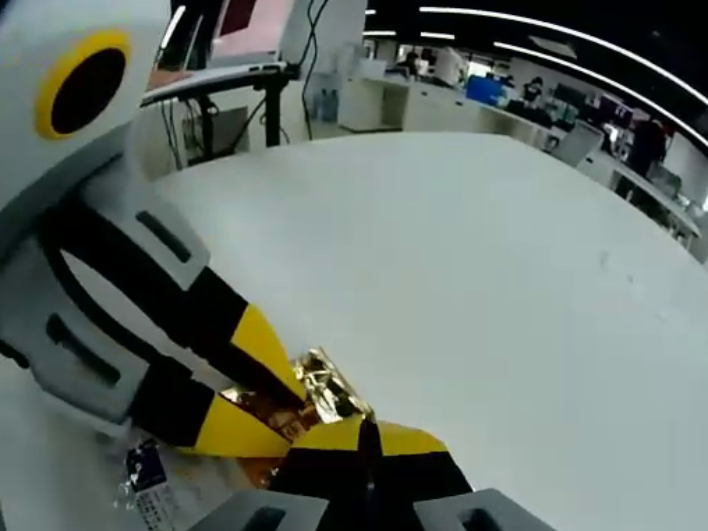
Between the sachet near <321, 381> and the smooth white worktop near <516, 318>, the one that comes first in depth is the sachet.
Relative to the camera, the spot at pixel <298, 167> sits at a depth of 36 cm.
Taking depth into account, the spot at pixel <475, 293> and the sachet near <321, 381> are 12 cm apart.
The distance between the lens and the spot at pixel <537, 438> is 11 cm.
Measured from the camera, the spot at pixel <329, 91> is 326 cm away.
